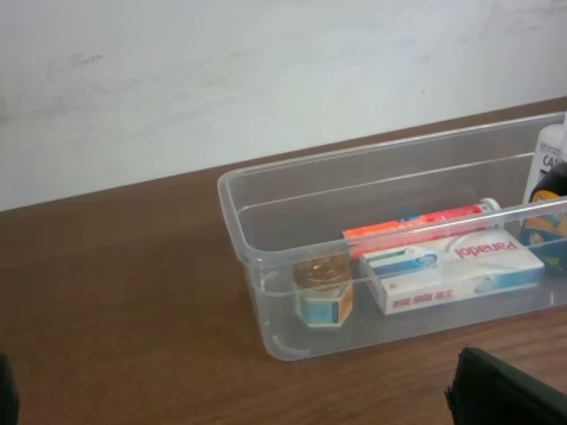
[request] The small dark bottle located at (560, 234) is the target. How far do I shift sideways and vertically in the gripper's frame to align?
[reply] Right 21.5 cm, then down 7.1 cm.
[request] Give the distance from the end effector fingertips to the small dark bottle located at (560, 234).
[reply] 29.8 cm.
